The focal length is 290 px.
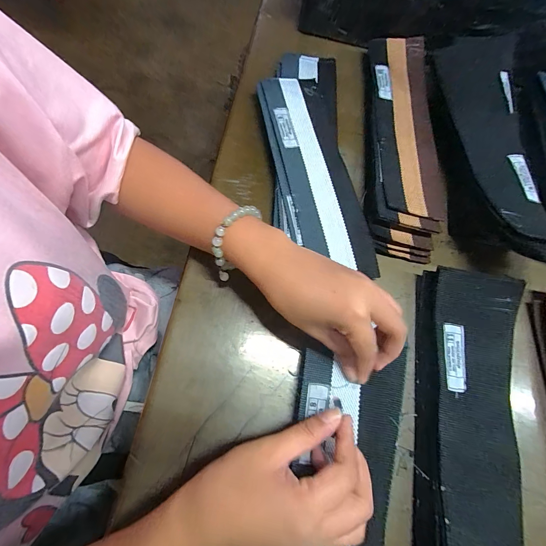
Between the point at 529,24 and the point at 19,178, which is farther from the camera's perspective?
the point at 529,24

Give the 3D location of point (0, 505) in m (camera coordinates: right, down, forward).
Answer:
(-0.177, 0.151, 0.191)

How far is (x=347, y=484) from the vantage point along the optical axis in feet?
0.61

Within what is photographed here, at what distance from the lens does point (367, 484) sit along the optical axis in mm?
202

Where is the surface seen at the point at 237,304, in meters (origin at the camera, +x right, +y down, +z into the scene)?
(-0.035, 0.032, 0.296)

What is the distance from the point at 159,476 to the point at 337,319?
195 mm

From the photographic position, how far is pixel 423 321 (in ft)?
0.97

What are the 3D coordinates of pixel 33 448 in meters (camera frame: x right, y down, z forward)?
(-0.180, 0.132, 0.221)

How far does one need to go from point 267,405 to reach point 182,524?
0.10 metres

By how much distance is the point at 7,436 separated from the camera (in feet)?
0.65

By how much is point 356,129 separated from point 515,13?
23.9 cm

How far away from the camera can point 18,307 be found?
0.18m

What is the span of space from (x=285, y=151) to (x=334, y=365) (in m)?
0.24

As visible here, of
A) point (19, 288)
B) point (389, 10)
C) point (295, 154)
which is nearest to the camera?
point (19, 288)

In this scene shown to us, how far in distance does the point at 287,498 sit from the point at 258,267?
15.3 cm

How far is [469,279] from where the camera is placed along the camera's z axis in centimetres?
29.2

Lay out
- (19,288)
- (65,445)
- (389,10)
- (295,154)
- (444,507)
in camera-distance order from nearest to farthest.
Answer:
1. (19,288)
2. (444,507)
3. (65,445)
4. (295,154)
5. (389,10)

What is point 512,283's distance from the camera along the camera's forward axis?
0.29 m

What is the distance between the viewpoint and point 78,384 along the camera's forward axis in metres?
0.28

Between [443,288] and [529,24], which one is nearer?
[443,288]

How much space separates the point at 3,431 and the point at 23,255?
0.386 feet

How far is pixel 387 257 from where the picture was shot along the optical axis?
330mm

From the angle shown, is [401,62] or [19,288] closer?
[19,288]
